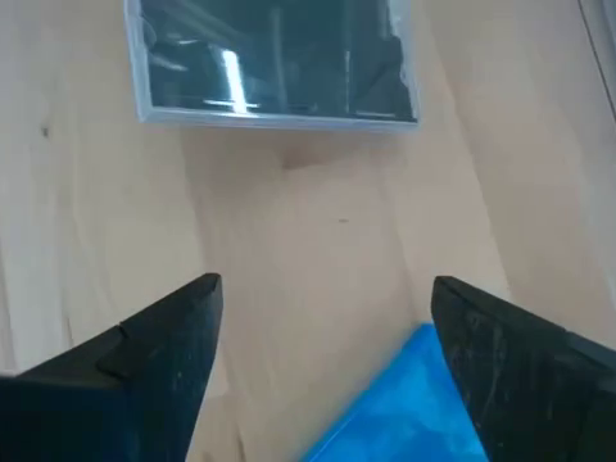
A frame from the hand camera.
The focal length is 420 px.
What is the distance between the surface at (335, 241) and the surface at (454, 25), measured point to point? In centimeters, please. 13.3 cm
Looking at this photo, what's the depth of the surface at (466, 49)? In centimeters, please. 22.1 cm
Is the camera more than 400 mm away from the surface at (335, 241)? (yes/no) no
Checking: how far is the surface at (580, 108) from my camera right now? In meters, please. 0.220 m
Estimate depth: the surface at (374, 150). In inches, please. 8.2 in
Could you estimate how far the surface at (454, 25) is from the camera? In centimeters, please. 22.3 cm
